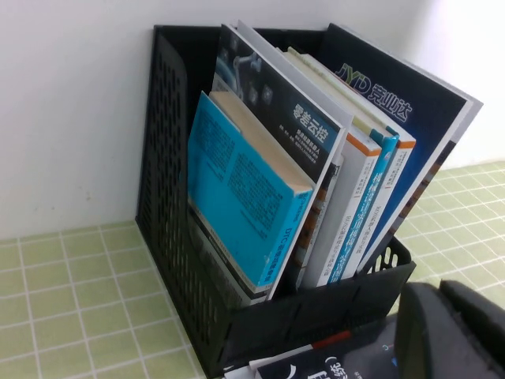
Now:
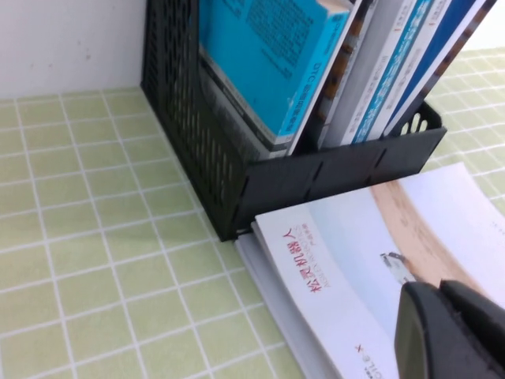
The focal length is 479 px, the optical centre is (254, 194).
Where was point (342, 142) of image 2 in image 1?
[318, 284]
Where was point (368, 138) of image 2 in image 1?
[342, 277]
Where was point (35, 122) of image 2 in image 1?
[37, 261]
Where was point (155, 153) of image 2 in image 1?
[146, 288]
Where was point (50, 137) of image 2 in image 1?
[49, 276]
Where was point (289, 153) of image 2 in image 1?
[269, 298]
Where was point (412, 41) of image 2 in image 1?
[372, 202]
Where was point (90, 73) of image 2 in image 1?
[90, 211]
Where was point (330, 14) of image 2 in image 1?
[296, 194]
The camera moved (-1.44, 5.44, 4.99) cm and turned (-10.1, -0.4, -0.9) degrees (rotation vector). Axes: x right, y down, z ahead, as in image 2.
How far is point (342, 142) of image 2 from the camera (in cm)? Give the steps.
Same point in image 1: (318, 284)
Lens distortion: small
Corrected for the turn = (318, 284) rotated by (10.1, 0.4, 0.9) degrees = (320, 200)
Parallax in y = 200 − 142 = 58 px
Pixels from centre = 200 − 194 = 6 px
Depth = (focal length × move down − pixels from centre × move ahead) / parallax = (479 × 5.44 − 6 × 4.99) / 58 = (2605.76 − 29.94) / 58 = 2575.82 / 58 = 44.4 cm
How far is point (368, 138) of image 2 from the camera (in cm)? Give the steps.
Same point in image 1: (342, 277)
Lens distortion: small
Corrected for the turn = (342, 277) rotated by (10.1, 0.4, 0.9) degrees = (343, 193)
Parallax in y = 193 − 138 = 55 px
Pixels from centre = 193 − 194 = -1 px
Depth = (focal length × move down − pixels from centre × move ahead) / parallax = (479 × 5.44 − (-1) × 4.99) / 55 = (2605.76 − (-4.99)) / 55 = 2610.75 / 55 = 47.5 cm
